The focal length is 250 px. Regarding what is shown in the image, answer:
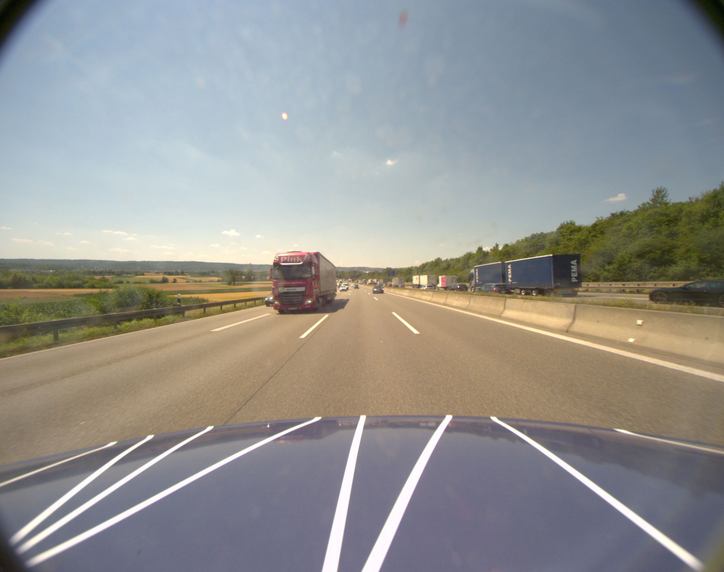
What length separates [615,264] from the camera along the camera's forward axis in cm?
3653

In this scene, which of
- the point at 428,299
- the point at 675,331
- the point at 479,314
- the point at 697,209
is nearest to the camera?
the point at 675,331

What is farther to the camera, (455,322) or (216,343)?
(455,322)

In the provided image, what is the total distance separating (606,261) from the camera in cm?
3886

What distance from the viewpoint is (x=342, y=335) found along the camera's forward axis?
8.55 metres

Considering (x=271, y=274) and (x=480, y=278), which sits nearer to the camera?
(x=271, y=274)

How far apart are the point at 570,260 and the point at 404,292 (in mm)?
18378

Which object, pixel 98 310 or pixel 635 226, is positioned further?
pixel 635 226

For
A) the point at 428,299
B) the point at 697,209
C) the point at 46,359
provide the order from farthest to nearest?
the point at 697,209 → the point at 428,299 → the point at 46,359

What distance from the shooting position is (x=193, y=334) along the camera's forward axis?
9.95 meters

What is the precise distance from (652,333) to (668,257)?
42.9 m

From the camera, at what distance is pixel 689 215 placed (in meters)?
31.3

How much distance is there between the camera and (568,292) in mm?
23482

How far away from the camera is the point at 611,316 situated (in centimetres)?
610

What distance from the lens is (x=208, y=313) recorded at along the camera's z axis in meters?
17.3

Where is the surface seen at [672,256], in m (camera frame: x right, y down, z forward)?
(36.76, -3.86, 30.26)

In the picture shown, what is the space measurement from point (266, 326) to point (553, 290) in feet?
84.1

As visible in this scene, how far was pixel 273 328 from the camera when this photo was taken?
10.7 metres

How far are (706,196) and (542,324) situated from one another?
44.2m

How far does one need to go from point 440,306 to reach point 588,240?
46.5m

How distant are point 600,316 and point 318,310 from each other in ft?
48.6

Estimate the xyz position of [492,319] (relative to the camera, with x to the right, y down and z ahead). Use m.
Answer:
(5.64, 1.31, 11.07)

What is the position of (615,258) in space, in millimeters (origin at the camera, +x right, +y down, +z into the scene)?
(35035, -4200, 35377)
